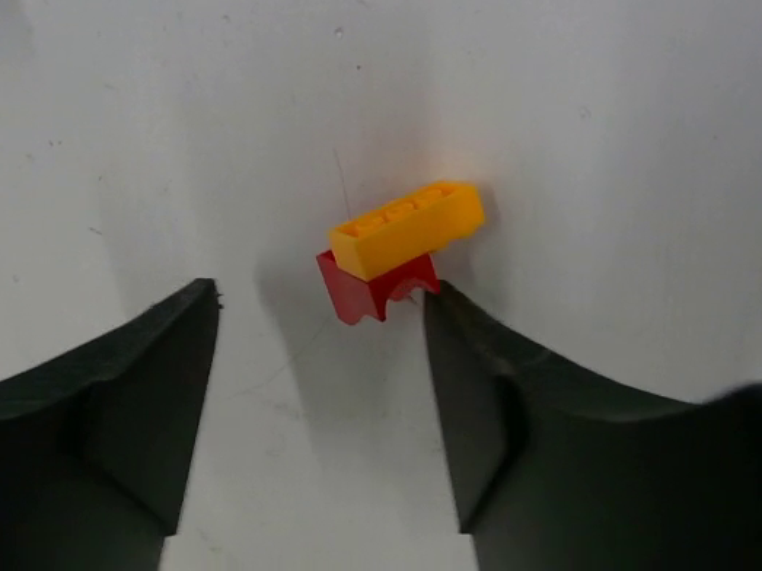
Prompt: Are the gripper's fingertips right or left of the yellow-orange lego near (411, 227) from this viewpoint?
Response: Left

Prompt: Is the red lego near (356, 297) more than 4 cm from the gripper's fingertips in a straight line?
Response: No

